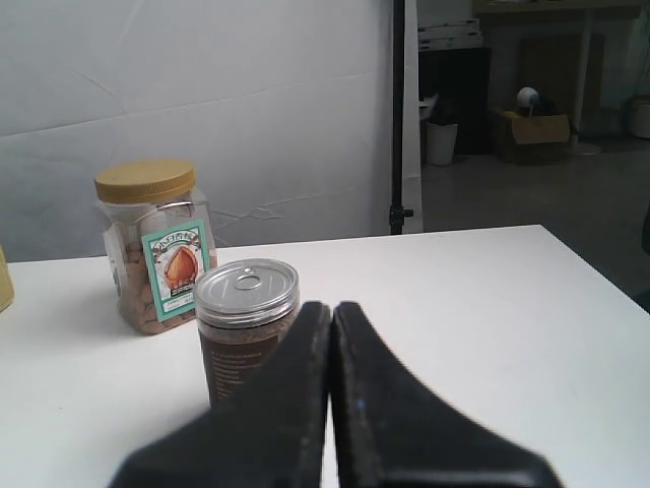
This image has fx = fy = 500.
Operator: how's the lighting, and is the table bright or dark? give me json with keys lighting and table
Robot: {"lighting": "bright on the table, dimmer in the background", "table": "bright"}
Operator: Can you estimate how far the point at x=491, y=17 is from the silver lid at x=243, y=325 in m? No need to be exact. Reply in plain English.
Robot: The segment joining the silver lid at x=243, y=325 and the point at x=491, y=17 has a length of 3.99 m.
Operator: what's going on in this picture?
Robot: a dark two-fingered gripper points toward a white table holding a silver-topped can and a clear jar of almonds with a tan lid, with a cluttered room behind.
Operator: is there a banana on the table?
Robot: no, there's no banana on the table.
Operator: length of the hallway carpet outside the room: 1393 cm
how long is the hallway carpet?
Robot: the hallway carpet is 1393 cm long.
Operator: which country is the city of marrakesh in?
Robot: morocco
